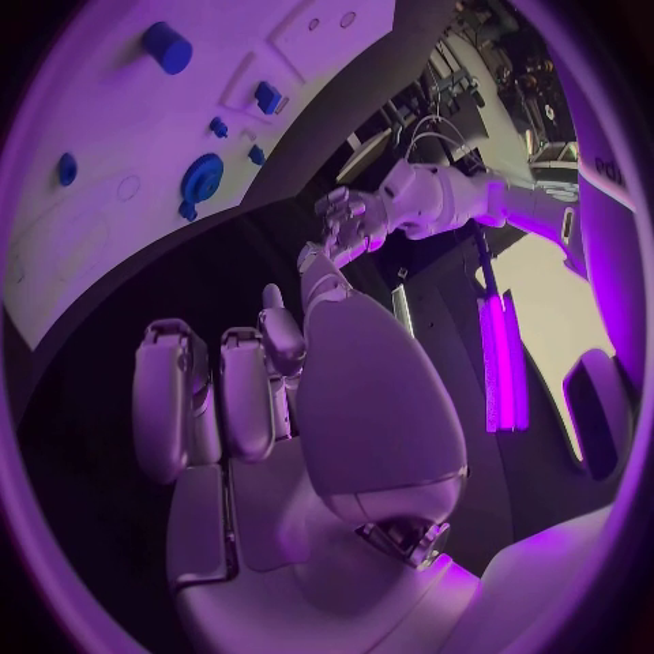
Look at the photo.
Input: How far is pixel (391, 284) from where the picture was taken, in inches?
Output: 131.0 in
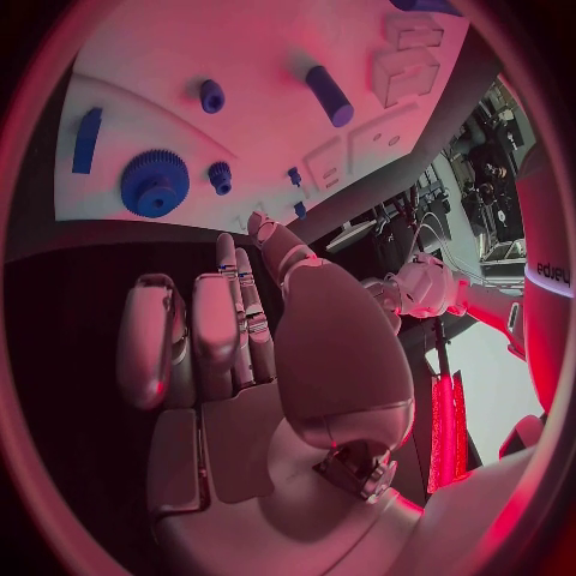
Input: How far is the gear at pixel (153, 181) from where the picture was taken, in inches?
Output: 3.6 in
